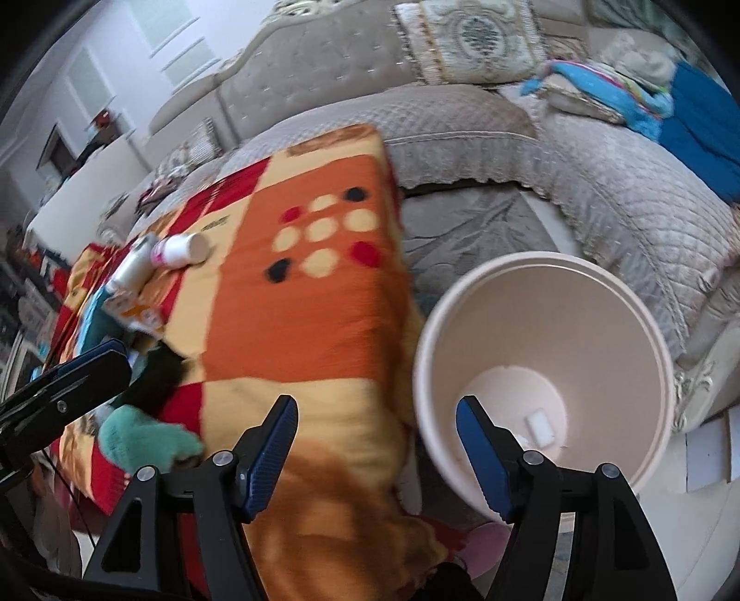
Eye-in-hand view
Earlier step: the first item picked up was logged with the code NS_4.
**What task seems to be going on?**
putting items into a bin

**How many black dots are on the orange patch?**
There are two black dots.

**From this vantage point, how far off is the cream waste bin at pixel (546, 365) in cm?**
39.9 centimetres

**Give me the depth of the point at (252, 441). (in cm)**
8.5 centimetres

**distance camera the point at (458, 175)
(in cm)**
94.7 centimetres

**If I'm looking through this camera, how far away is the teal cloth at pixel (144, 439) in cm?**
14.8 centimetres

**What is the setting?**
It is a living room with a large tufted sofa.

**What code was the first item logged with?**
NS_4

